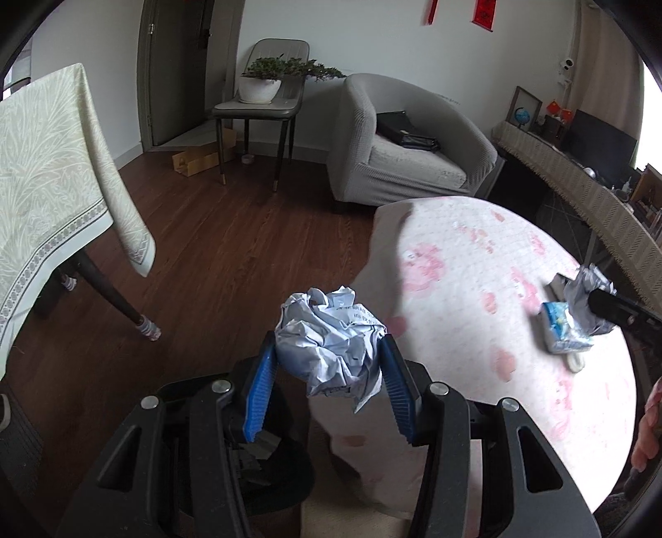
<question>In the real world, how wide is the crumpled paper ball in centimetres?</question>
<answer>My estimate is 6 cm.</answer>
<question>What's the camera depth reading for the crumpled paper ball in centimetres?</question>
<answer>Its depth is about 10 cm.</answer>
